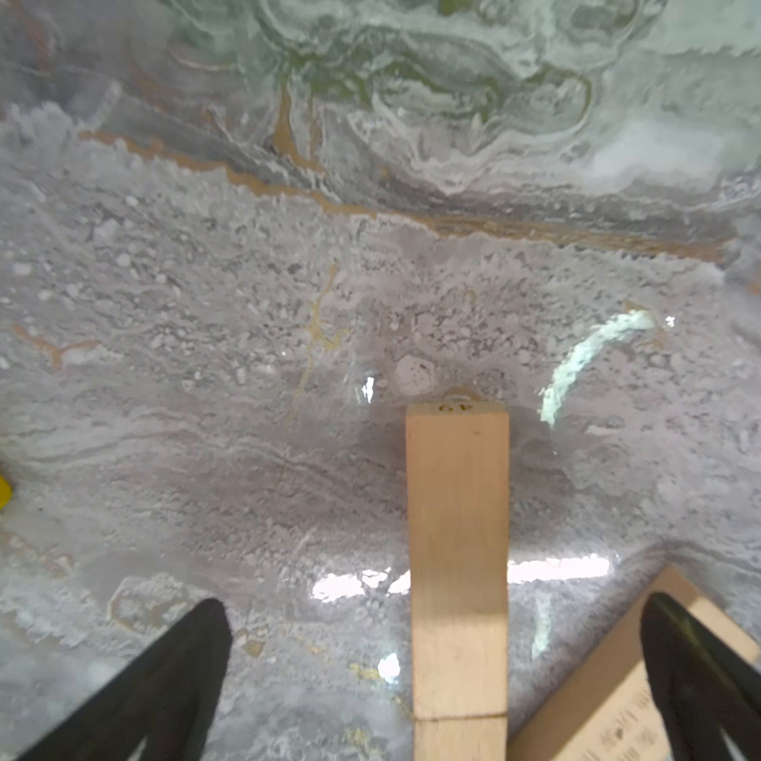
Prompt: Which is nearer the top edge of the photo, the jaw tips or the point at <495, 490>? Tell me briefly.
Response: The point at <495, 490> is nearer the top of the photo than the jaw tips.

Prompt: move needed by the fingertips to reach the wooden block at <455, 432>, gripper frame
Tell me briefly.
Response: 0.2 inches right, 1.3 inches up and 0.8 inches forward, relative to the hand.

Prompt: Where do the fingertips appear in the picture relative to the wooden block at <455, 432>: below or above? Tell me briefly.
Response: The fingertips appear below the wooden block at <455, 432> in the picture.

